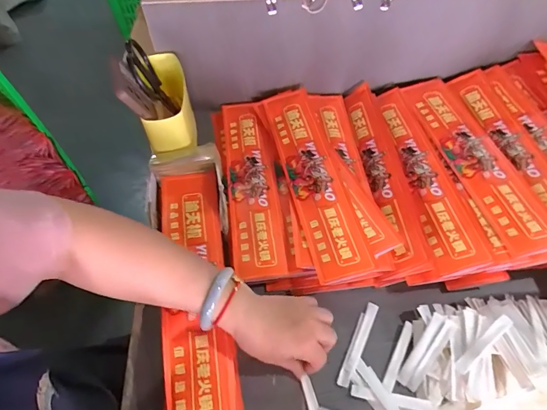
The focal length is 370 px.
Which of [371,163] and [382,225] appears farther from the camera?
[371,163]

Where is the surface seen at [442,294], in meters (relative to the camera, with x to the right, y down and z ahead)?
(0.221, 0.118, 0.484)

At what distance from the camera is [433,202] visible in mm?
502

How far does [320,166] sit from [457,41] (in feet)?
0.967

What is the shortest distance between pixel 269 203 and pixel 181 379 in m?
0.253

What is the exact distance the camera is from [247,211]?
52.9 centimetres

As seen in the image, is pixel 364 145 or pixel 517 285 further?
pixel 364 145

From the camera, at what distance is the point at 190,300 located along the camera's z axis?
37.0cm

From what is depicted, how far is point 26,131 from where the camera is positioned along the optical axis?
3.304 feet

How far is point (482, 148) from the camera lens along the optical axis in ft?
1.748

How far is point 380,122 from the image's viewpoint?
0.603m

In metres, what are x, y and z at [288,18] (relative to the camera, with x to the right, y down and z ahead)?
(0.022, -0.279, 0.551)

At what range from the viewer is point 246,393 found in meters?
0.422

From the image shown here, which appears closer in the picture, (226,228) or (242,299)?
(242,299)

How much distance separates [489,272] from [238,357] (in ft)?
1.056

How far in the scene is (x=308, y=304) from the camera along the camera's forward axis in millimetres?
424

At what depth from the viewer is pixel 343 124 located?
61.1 cm

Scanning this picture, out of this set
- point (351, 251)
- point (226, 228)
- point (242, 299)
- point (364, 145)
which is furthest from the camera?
point (364, 145)

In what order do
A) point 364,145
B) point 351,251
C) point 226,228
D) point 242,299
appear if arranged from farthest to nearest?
point 364,145 → point 226,228 → point 351,251 → point 242,299

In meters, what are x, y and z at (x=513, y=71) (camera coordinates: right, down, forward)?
(0.393, -0.218, 0.606)

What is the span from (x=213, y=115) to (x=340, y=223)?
1.097ft

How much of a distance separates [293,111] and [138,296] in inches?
14.78

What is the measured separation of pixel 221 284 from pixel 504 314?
33.0cm
